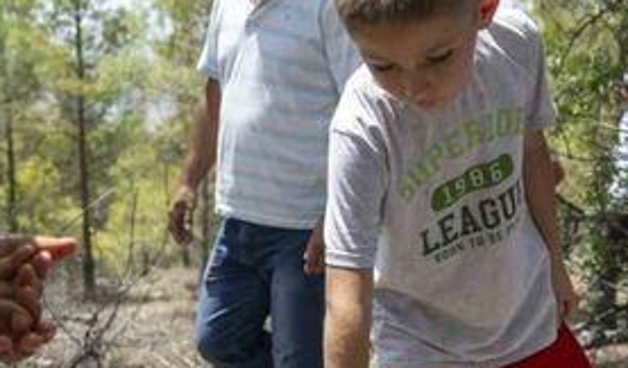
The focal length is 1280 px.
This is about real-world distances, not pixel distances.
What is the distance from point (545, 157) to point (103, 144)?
2505 cm

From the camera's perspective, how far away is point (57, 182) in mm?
27733

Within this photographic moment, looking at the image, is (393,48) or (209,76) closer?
(393,48)

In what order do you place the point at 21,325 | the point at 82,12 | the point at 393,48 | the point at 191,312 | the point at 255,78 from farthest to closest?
1. the point at 82,12
2. the point at 191,312
3. the point at 255,78
4. the point at 393,48
5. the point at 21,325

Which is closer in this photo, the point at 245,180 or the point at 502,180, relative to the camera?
the point at 502,180

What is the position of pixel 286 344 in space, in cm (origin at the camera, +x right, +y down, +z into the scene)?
(-8, 50, 396)

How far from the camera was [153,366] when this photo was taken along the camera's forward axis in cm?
668

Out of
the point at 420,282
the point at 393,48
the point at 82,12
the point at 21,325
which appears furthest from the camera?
the point at 82,12

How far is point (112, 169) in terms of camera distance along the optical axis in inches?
1160

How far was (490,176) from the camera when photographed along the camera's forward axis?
2829 millimetres

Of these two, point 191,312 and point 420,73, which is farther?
point 191,312

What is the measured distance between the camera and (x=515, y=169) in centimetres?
290

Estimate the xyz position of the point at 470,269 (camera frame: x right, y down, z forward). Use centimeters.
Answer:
(35, 19, 285)

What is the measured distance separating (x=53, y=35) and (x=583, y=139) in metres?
20.6

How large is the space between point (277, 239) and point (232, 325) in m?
0.35

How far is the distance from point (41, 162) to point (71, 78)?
9.99 feet

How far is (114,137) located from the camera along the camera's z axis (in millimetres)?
27567

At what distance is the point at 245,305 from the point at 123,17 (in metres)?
21.7

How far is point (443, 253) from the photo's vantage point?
2815 mm

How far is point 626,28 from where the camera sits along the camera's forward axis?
5.67 metres

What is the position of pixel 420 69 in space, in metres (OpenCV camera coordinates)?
(0.20, -0.22, 2.43)

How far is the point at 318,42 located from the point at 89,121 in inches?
887

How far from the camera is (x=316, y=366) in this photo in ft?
13.1
